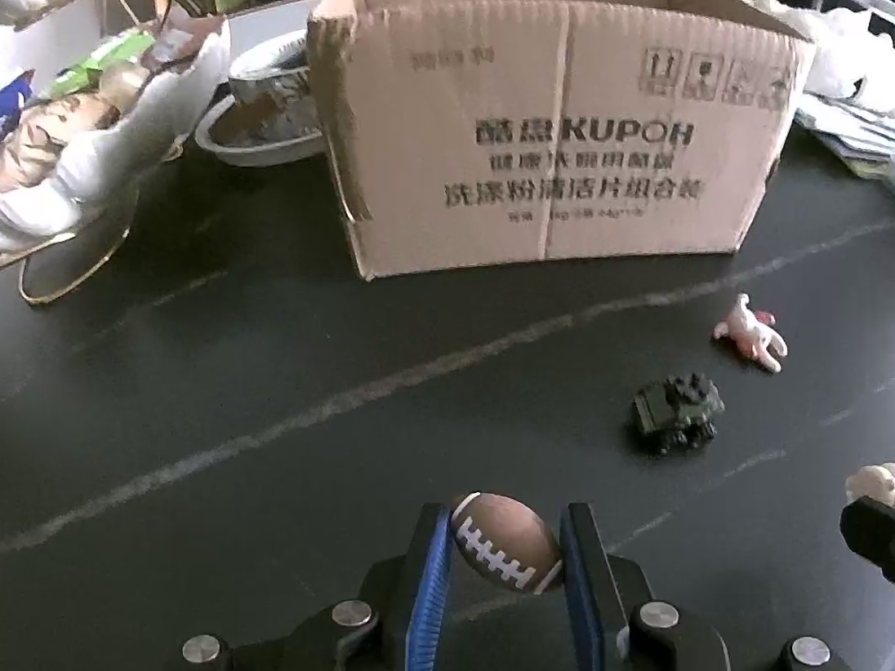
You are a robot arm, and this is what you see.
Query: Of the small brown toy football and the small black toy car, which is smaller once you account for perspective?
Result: small brown toy football
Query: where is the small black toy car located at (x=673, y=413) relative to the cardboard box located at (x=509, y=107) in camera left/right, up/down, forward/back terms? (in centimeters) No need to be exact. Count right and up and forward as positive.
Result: 7, -13, 1
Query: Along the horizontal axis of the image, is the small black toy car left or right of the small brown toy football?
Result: right
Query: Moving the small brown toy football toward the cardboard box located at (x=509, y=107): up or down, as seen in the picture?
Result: up
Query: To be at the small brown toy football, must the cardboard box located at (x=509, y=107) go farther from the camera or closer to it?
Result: closer
